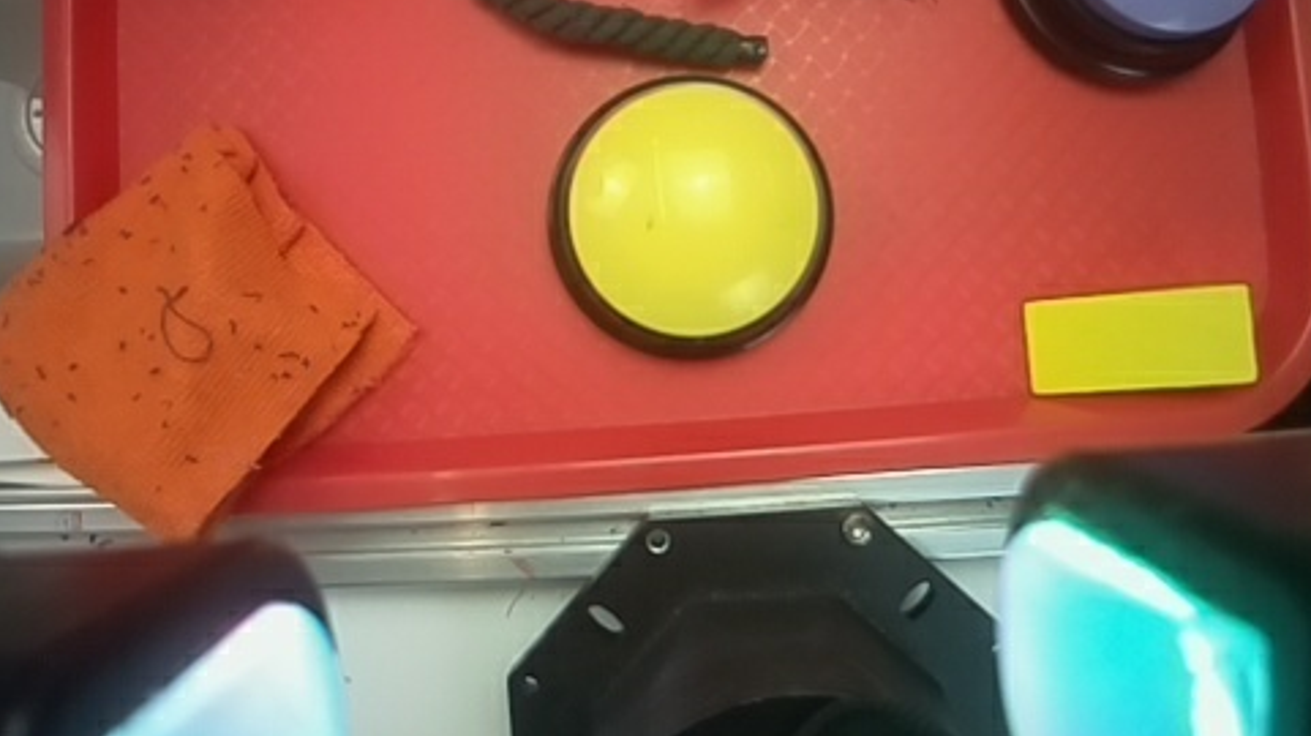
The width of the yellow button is three inches.
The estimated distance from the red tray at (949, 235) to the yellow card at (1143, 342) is three inches.
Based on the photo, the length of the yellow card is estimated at three inches.
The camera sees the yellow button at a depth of ten inches.
